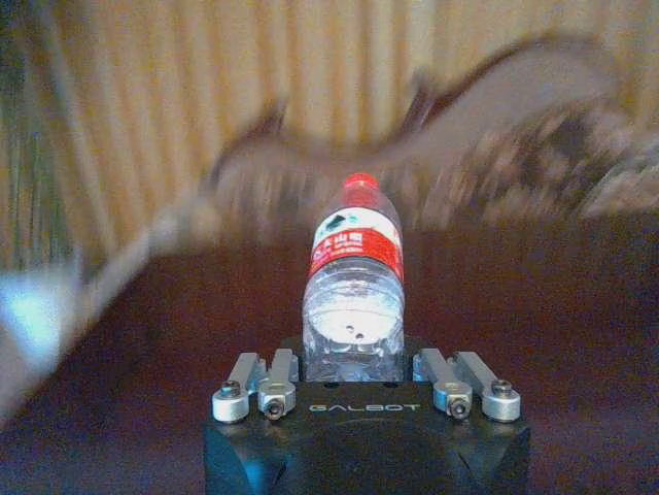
pixel x=27, y=20 camera range:
1.85 m
pixel x=288, y=97-pixel x=576, y=47 closer to camera:
pixel x=576, y=47
lens-to-pixel x=533, y=127 distance:
1.41 m
line length pixel x=576, y=47 to pixel x=457, y=114:
0.51 m
closer to viewer pixel x=16, y=209 vs pixel x=197, y=168:
pixel x=16, y=209
distance from camera to pixel x=457, y=114:
1.62 m
measured distance pixel x=197, y=168 to pixel x=16, y=209:
0.86 m
